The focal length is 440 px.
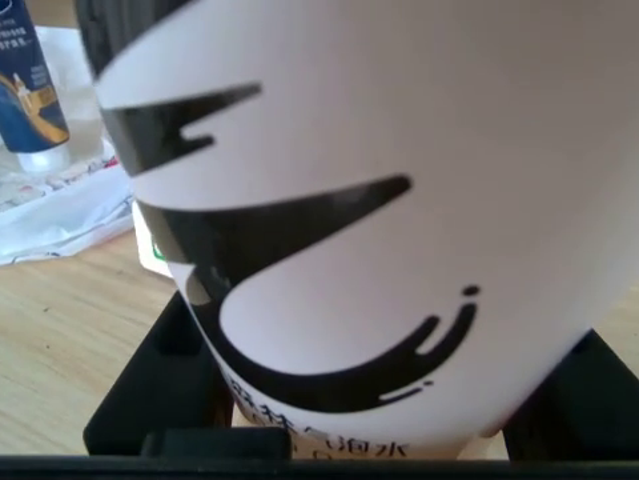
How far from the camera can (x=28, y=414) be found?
0.210 metres

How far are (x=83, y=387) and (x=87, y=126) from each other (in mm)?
354

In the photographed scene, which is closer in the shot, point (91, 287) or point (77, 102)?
point (91, 287)

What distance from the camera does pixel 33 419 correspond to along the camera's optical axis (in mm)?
207

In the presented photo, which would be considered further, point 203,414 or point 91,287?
point 91,287

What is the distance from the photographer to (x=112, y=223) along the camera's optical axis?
0.335 metres

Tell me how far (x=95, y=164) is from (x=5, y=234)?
0.185m

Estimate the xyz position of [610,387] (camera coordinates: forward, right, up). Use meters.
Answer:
(0.074, 0.050, -0.025)

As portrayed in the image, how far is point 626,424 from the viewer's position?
0.068m

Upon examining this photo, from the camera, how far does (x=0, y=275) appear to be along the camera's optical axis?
0.986ft

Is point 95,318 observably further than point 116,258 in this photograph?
No

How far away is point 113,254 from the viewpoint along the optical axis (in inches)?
12.69

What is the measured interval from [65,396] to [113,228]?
14.9cm

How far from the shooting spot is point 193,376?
7.6cm

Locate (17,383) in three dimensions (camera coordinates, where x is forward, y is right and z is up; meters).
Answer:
(0.224, -0.153, -0.073)

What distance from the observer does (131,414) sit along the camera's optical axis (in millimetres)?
69
